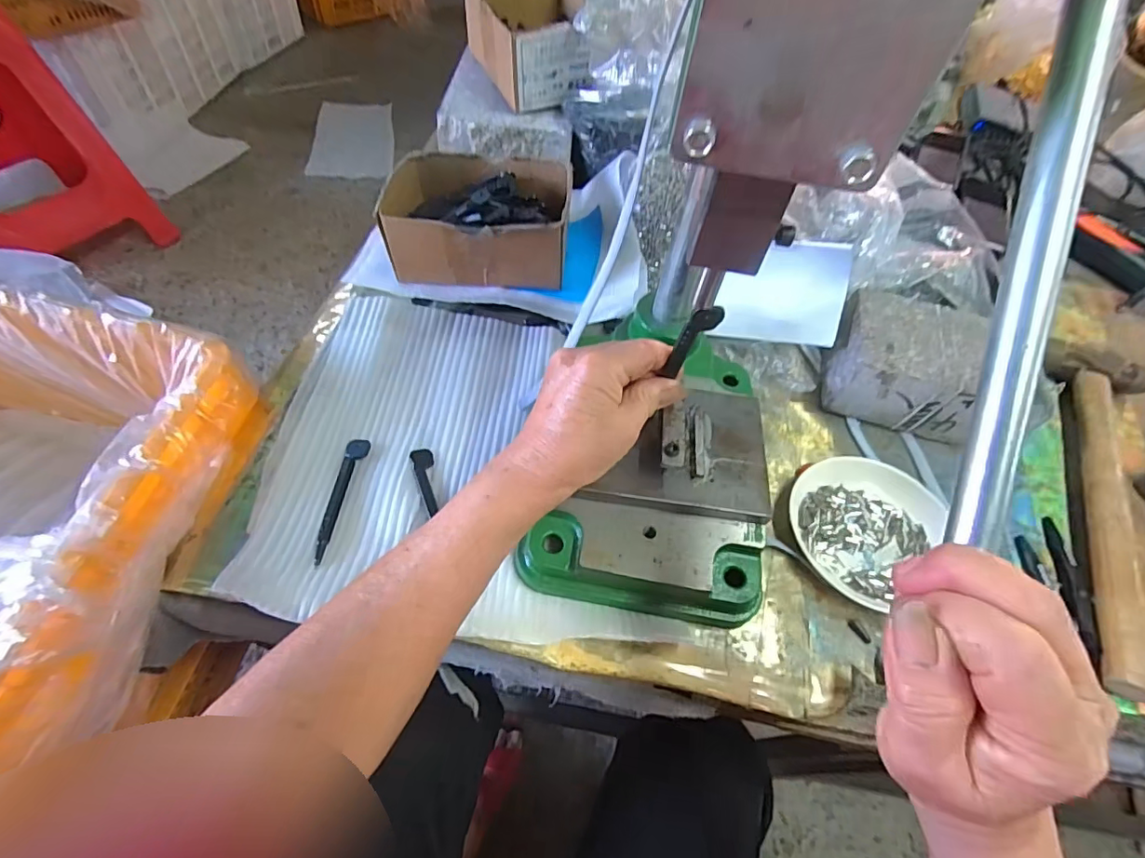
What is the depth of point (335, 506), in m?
0.371
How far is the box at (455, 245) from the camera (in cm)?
50.9
